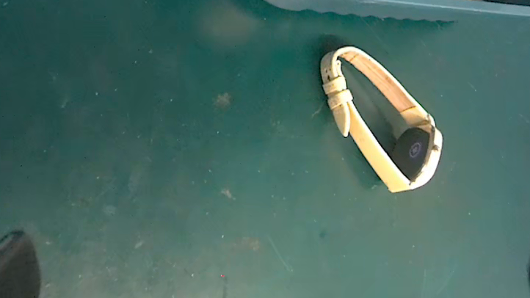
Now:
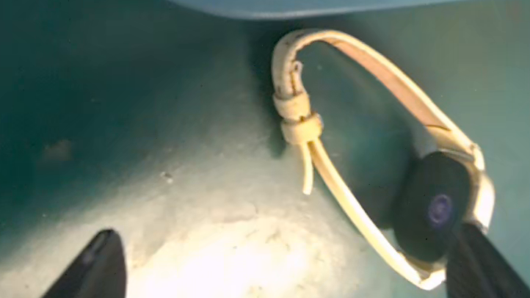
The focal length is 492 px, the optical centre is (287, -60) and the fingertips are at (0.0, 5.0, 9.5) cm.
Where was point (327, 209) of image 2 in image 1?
[347, 156]
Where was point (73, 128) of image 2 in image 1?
[230, 87]
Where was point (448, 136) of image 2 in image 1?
[414, 113]
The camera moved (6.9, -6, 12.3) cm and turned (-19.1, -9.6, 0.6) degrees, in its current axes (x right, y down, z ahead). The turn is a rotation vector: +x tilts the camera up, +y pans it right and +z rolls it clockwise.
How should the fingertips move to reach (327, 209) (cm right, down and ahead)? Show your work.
Same point in image 1: (347, 156)
Lens distortion: small
Corrected for the turn = (347, 156) rotated by (19.1, 9.6, -0.6) degrees = (427, -18)
Shift in y = -18 − 209 = -227 px
Pixels from centre = -18 − (-60) = 42 px
Depth = (focal length × move down − pixels from centre × move ahead) / shift = (492 × (-6) − 42 × 12.3) / (-227) = (-2952 − 516.6) / (-227) = -3468.6 / (-227) = 15.3 cm
Right of the camera ≈ 1.3 cm
Down from the camera ≈ 7.8 cm
From the fingertips = (right, down, depth) − fingertips = (1.3, 7.8, 15.3) − (0.0, 5.0, 9.5) = (1.3, 2.8, 5.8) cm
Between the fingers? no
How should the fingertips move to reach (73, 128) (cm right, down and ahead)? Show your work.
Same point in image 1: (230, 87)
Lens distortion: small
Corrected for the turn = (230, 87) rotated by (19.1, 9.6, -0.6) degrees = (315, -82)
Shift in x = 315 − 73 = 242 px
Pixels from centre = 315 − 287 = 28 px
Depth = (focal length × move right − pixels from centre × move ahead) / shift = (492 × 6.9 − 28 × 12.3) / 242 = (3394.8 − 344.4) / 242 = 3050.4 / 242 = 12.6 cm
Right of the camera ≈ -5.5 cm
Down from the camera ≈ 4.5 cm
From the fingertips = (right, down, depth) − fingertips = (-5.5, 4.5, 12.6) − (0.0, 5.0, 9.5) = (-5.5, -0.5, 3.1) cm
Between the fingers? no
